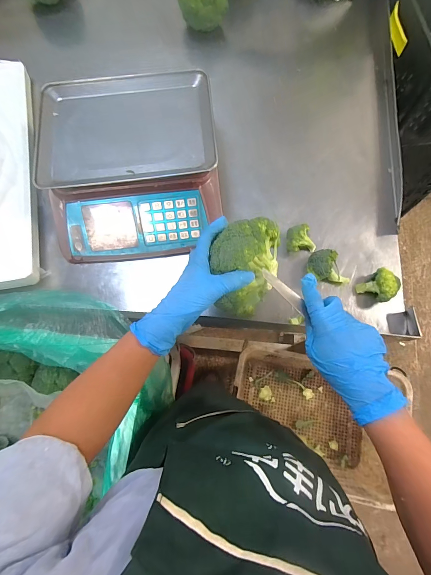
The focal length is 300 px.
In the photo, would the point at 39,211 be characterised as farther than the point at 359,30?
No

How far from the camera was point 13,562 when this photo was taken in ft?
0.575

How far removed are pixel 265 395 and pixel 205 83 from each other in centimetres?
112.4

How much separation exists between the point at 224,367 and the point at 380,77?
1112 millimetres

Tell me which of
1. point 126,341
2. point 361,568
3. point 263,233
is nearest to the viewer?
point 361,568

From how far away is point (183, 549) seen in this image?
0.199 m

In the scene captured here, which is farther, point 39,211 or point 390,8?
point 390,8

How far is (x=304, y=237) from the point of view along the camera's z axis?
57.8 centimetres

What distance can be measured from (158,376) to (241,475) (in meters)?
0.395

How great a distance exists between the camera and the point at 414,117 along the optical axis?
777 millimetres

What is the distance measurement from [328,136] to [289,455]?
24.93 inches

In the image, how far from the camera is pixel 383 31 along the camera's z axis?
72.1cm

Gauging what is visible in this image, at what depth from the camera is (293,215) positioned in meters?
0.614

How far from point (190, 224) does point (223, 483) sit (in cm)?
43.0

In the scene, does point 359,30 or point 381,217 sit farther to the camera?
point 359,30

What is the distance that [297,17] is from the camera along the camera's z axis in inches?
30.31

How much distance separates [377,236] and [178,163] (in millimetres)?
412

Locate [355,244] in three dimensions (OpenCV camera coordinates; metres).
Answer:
(0.277, -0.085, 0.593)

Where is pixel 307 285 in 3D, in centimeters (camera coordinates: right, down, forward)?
(12.6, -0.3, 40.9)

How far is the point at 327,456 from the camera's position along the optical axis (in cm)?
118.8

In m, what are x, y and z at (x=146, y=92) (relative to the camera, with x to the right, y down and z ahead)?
(-0.135, -0.383, 0.587)

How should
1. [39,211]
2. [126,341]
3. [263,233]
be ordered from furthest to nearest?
[39,211], [263,233], [126,341]

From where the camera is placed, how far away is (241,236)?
0.382 meters
